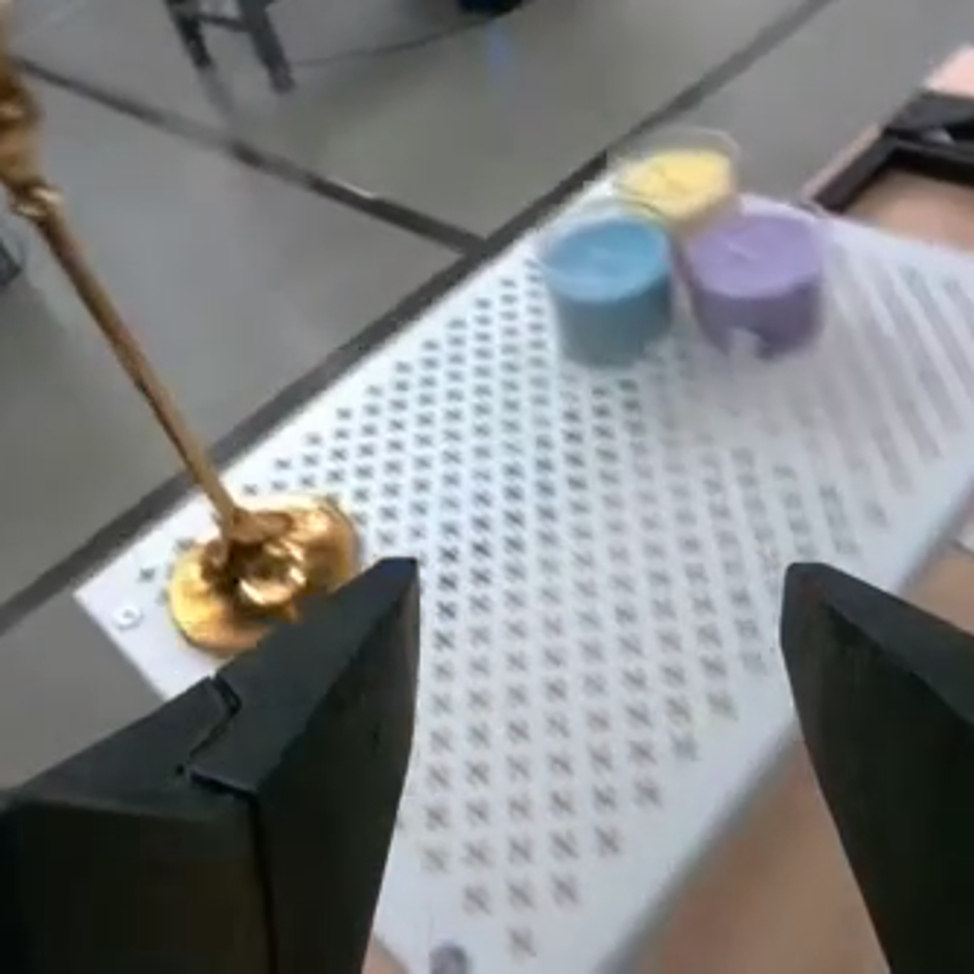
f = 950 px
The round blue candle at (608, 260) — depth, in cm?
36.4 cm
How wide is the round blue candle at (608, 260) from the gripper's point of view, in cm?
4.5 cm
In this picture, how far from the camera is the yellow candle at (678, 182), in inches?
15.2 in
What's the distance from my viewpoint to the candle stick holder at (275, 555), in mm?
321 mm
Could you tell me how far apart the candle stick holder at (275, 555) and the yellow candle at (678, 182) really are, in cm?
21.8 cm
